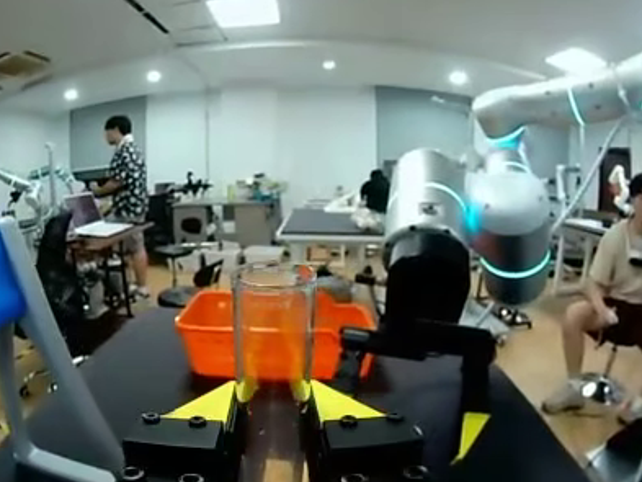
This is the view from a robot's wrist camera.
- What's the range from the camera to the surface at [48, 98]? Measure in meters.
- It's 3.712 meters away.
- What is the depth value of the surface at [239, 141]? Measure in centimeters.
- That's 493.3 centimeters.
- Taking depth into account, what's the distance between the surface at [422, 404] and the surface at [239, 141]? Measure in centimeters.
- approx 500.5 centimeters
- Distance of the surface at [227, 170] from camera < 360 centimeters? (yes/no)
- No.
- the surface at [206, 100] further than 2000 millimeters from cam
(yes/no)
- Yes.
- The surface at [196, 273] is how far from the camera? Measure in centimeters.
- Its depth is about 174.9 centimeters.
